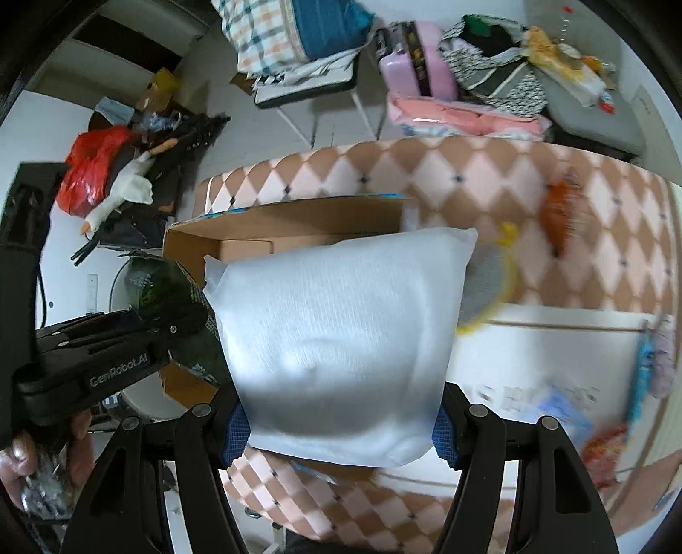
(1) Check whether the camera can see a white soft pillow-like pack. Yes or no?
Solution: yes
